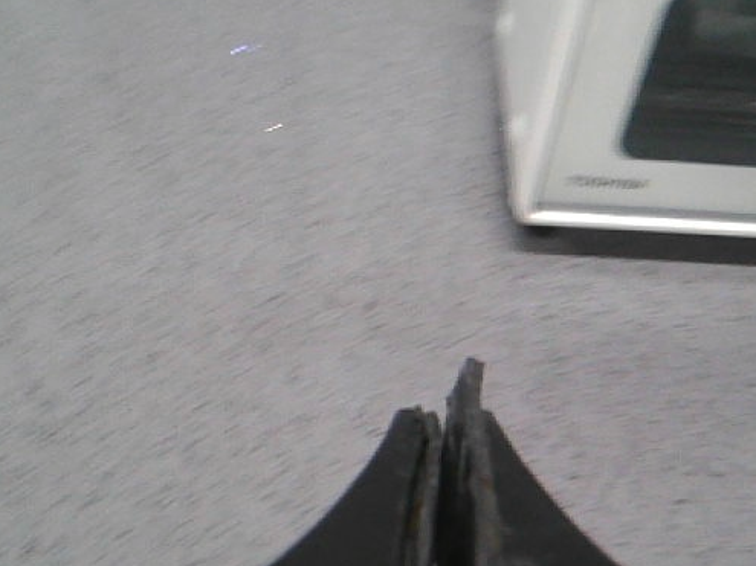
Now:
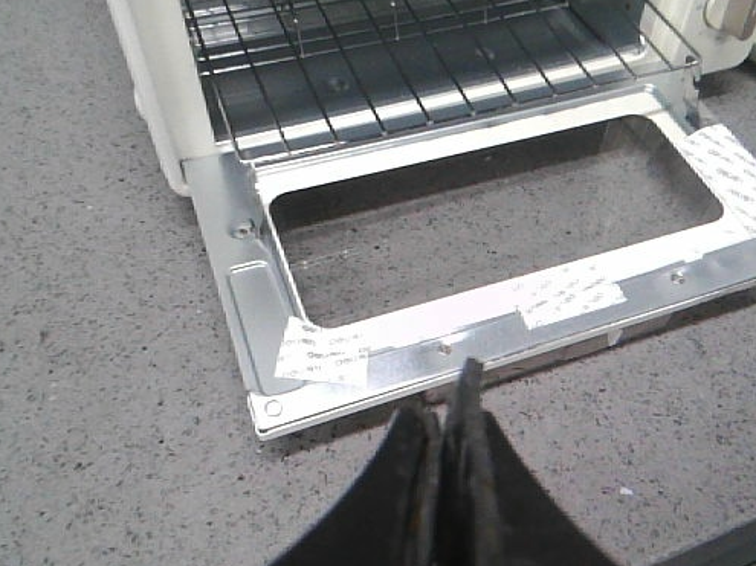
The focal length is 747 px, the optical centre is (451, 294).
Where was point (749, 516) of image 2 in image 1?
out of view
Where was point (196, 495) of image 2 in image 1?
hidden
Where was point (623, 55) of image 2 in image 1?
out of view
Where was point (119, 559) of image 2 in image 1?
hidden
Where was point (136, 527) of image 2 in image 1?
hidden
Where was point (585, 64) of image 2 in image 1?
out of view
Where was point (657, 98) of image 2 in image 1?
out of view
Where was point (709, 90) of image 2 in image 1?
out of view
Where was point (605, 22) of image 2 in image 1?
out of view
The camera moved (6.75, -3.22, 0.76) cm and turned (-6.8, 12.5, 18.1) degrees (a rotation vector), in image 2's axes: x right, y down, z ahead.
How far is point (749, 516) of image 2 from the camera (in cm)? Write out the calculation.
Same point in image 1: out of view, so can't triangulate
Depth by eye: about 31.6 cm
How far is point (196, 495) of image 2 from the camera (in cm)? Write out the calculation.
Same point in image 1: hidden, so can't triangulate
Depth by eye: about 31.1 cm
